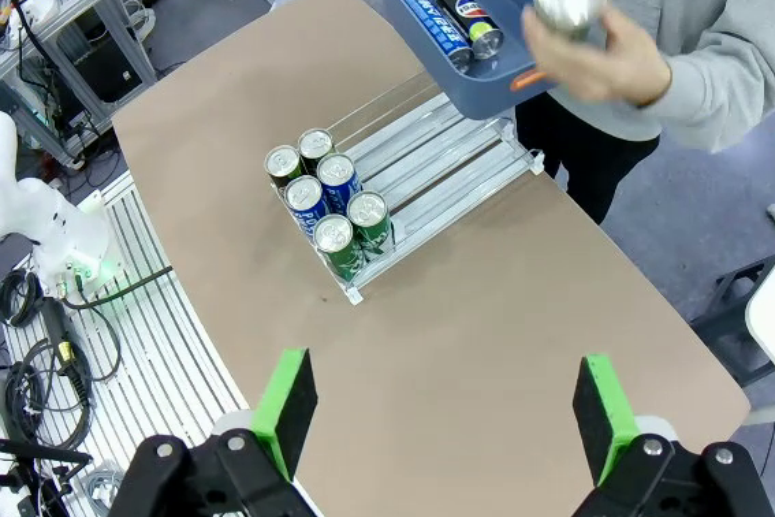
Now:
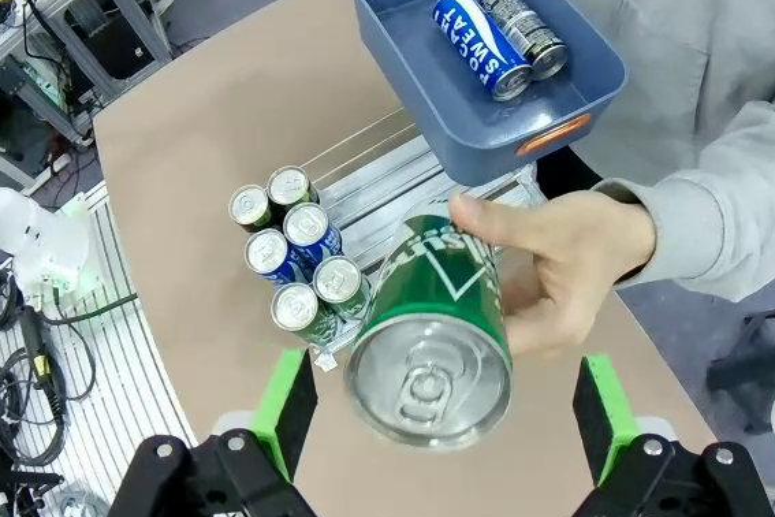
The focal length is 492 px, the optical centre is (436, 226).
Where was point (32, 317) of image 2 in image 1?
[53, 308]
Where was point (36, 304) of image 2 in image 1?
[59, 292]
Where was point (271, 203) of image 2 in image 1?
[302, 158]
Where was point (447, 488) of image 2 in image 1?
[470, 398]
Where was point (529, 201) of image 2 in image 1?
[513, 154]
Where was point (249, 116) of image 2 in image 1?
[263, 104]
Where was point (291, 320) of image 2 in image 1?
[330, 244]
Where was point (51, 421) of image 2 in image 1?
[75, 406]
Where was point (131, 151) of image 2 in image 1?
[154, 141]
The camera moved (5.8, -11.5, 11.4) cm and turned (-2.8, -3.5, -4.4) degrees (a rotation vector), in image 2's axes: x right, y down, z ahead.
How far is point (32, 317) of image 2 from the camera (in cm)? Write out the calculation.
Same point in image 1: (53, 308)
Lens distortion: too large to triangulate
Estimated depth ~ 74.3 cm
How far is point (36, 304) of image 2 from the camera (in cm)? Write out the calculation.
Same point in image 1: (59, 292)
Lens distortion: too large to triangulate
Estimated depth ~ 74.0 cm
